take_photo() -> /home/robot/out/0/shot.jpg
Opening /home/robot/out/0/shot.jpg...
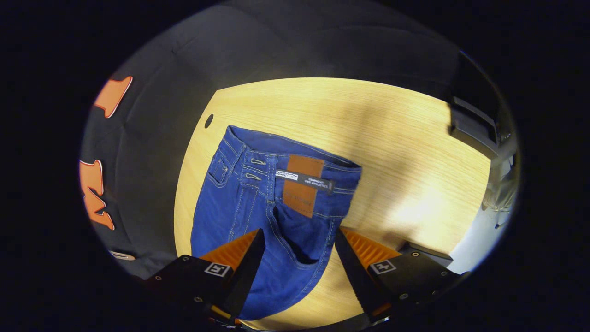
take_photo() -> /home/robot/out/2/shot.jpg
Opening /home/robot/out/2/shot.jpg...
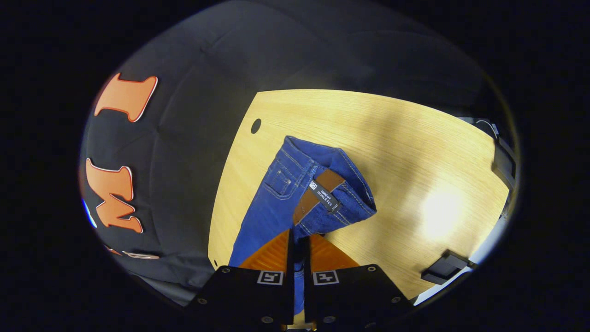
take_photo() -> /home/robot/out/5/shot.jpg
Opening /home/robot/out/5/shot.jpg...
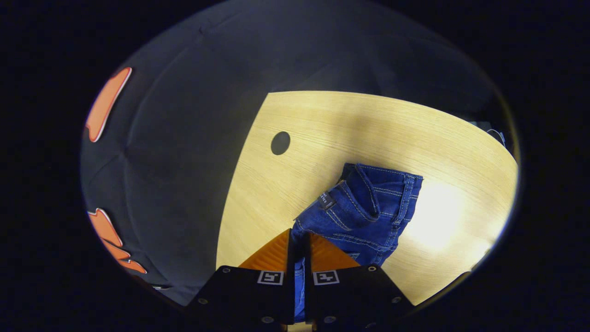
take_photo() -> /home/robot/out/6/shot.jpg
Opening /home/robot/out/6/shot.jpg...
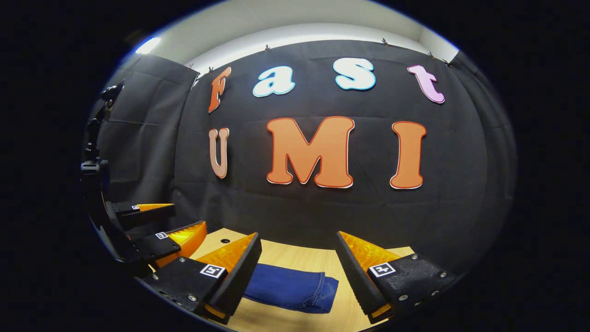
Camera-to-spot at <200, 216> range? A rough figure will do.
Roughly 0.70 meters
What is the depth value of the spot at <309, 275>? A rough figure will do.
Roughly 0.40 meters
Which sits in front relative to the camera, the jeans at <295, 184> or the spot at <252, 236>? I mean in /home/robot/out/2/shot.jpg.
The jeans at <295, 184>
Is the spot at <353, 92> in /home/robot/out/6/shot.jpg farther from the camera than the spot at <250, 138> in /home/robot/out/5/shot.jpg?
Yes
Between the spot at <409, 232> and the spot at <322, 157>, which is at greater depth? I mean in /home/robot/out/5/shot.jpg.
The spot at <322, 157>
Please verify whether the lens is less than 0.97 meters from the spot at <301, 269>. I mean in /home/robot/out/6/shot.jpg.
Yes
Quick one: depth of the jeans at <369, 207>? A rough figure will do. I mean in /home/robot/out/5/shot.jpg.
Roughly 0.15 meters
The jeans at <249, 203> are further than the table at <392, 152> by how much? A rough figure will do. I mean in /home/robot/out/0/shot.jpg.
Roughly 0.07 meters
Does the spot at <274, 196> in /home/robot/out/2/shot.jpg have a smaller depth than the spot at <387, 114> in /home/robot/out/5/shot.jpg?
No
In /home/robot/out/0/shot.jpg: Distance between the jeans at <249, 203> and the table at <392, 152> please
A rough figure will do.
Roughly 0.18 meters
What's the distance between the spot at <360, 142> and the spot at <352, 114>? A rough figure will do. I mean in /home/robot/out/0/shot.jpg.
Roughly 0.04 meters
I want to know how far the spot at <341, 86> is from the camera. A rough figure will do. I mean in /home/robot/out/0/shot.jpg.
Roughly 0.16 meters
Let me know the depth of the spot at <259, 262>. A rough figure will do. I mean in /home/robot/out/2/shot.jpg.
Roughly 0.08 meters
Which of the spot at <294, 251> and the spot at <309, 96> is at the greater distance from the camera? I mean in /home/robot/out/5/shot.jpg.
The spot at <309, 96>
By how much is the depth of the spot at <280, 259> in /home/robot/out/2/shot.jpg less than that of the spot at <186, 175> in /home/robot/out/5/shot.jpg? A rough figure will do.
0.18 meters
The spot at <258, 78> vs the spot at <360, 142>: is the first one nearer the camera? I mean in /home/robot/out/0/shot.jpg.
No
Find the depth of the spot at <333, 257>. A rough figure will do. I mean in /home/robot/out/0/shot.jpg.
Roughly 0.13 meters
